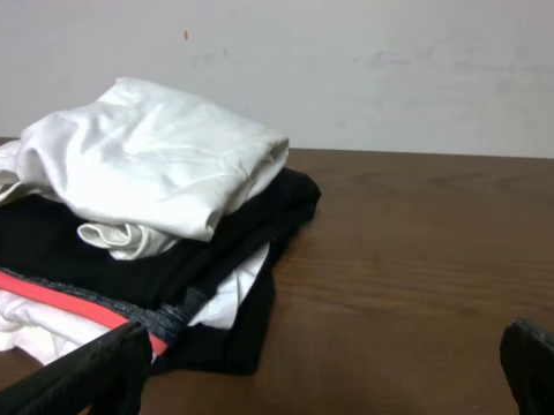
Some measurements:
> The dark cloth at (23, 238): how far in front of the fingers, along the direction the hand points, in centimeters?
about 13.9 cm
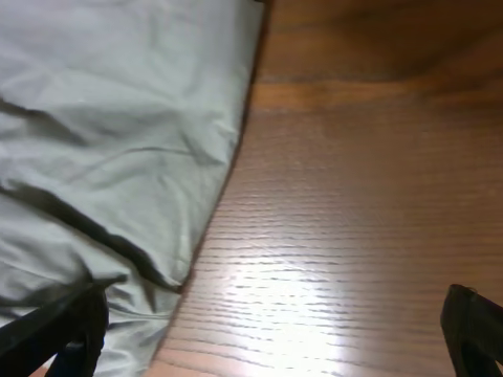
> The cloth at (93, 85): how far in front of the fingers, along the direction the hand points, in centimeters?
about 15.9 cm
